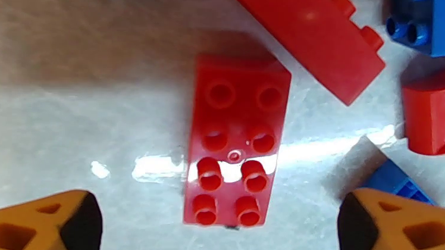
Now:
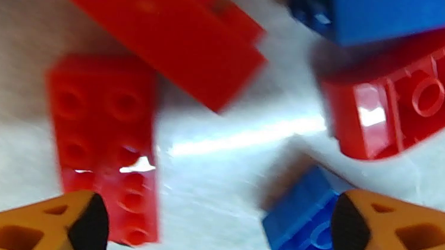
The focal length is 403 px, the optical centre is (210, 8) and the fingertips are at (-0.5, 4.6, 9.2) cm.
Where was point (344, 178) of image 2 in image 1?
[406, 173]
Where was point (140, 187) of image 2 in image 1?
[264, 172]
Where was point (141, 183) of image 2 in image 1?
[263, 169]
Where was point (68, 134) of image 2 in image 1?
[211, 122]
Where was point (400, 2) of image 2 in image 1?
out of view
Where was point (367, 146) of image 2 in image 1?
[433, 142]
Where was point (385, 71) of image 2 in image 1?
out of view
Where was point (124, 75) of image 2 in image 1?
[271, 73]
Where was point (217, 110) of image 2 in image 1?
[349, 104]
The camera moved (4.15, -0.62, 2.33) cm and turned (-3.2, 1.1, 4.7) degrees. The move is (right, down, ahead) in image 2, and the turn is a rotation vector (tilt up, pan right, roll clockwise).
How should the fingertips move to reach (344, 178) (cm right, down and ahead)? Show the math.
Same point in image 1: (406, 173)
Lens distortion: too large to triangulate
Depth by eye ≈ 14.3 cm
Right of the camera ≈ 5.4 cm
Down from the camera ≈ 6.8 cm
Offset = (right, down, depth) - fingertips = (5.4, 6.8, 14.3) - (-0.5, 4.6, 9.2) = (5.9, 2.2, 5.1) cm
If I closed now, would that point be between the fingertips? no
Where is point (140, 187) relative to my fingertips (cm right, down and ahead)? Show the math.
Same point in image 1: (264, 172)
Lens distortion: too large to triangulate
Depth by eye ≈ 11.1 cm
Right of the camera ≈ -2.1 cm
Down from the camera ≈ 5.4 cm
Offset = (right, down, depth) - fingertips = (-2.1, 5.4, 11.1) - (-0.5, 4.6, 9.2) = (-1.6, 0.8, 1.9) cm
If I closed now, would that point be between the fingertips? maybe
